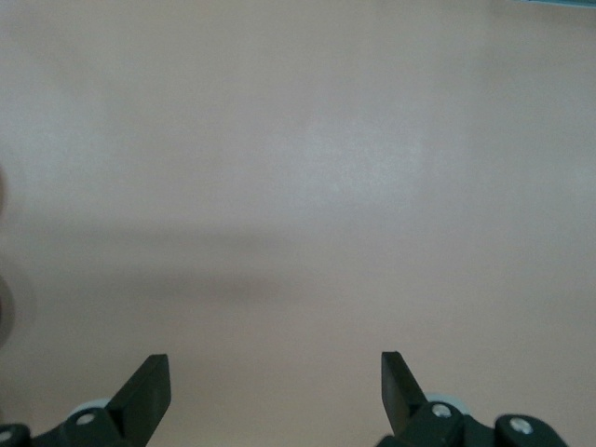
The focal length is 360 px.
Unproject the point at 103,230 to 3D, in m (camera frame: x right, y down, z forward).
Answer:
(-0.332, 0.009, 0.605)

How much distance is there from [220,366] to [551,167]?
0.665 metres

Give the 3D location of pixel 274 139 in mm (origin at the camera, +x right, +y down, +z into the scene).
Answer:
(-43, -141, 594)

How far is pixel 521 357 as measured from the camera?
0.638m

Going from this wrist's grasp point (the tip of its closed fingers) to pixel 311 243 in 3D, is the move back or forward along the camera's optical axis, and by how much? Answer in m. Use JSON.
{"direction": "forward", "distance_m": 0.450}

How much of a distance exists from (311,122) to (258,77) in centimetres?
11.2

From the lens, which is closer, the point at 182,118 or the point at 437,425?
the point at 437,425

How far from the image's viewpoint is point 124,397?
0.379 ft

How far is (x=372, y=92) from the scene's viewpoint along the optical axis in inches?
23.11

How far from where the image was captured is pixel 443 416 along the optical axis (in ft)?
0.328

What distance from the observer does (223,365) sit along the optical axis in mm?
633

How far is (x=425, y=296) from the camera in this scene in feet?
2.050

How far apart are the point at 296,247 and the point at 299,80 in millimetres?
274

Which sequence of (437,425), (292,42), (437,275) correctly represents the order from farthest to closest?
(437,275)
(292,42)
(437,425)

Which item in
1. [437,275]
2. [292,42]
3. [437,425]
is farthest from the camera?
[437,275]

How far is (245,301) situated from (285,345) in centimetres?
10.5

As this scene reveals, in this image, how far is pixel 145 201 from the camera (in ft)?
1.973

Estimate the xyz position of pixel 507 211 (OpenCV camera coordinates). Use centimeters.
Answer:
(35.4, -2.2, 61.1)

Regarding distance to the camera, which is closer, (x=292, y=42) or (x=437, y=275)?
(x=292, y=42)

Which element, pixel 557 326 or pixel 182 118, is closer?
pixel 182 118

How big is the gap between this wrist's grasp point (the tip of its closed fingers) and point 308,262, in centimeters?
45.4

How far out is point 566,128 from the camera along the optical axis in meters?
0.596

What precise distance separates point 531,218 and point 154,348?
69.1cm

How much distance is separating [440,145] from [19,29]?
704 millimetres

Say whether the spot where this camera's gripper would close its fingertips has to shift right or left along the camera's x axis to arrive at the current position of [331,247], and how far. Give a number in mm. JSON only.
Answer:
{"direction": "right", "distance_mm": 65}

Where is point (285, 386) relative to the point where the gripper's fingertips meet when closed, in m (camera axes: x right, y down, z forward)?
(-0.016, 0.229, 0.475)

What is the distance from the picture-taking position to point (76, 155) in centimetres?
59.1
